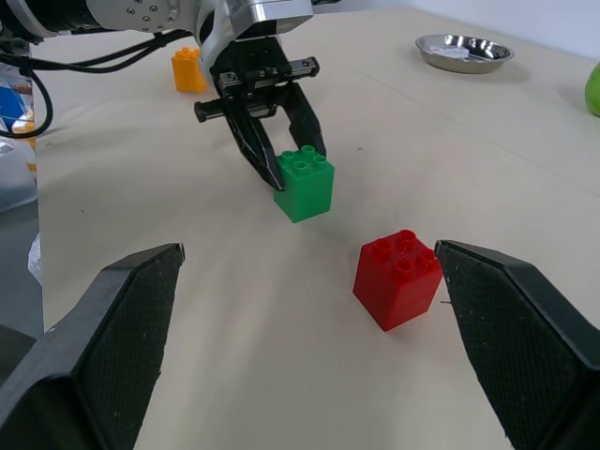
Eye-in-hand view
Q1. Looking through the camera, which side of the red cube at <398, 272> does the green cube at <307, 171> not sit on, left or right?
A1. right

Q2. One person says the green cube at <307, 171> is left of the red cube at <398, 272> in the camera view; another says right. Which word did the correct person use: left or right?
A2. left

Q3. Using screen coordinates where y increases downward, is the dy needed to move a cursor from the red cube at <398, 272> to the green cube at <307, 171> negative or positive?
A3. negative

